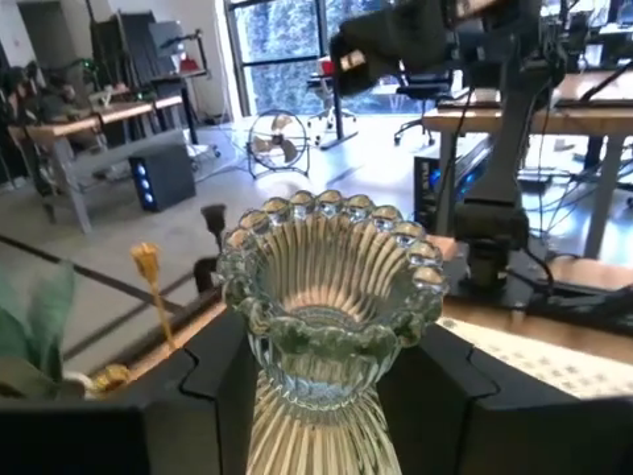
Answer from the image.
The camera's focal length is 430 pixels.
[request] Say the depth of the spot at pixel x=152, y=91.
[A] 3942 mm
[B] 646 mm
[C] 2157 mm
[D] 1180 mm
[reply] A
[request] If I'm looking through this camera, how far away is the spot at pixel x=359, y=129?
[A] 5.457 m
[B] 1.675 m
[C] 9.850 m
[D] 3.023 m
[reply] A
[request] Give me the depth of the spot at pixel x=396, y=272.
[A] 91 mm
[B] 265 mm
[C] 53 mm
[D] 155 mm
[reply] A
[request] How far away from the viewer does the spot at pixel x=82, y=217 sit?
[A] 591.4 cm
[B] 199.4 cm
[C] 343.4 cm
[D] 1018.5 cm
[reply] C
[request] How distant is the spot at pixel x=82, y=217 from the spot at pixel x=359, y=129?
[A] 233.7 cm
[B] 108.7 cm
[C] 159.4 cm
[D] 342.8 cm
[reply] D
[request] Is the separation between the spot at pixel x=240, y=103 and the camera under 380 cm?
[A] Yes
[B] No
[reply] B
